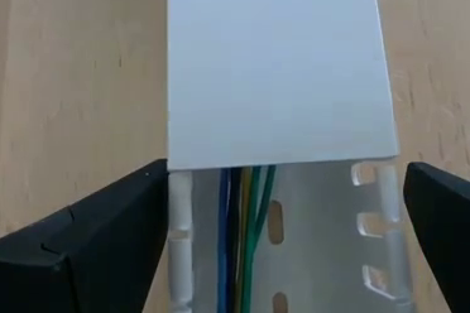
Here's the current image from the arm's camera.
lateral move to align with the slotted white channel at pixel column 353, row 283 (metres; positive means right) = 0.02
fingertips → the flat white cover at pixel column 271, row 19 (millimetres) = 43
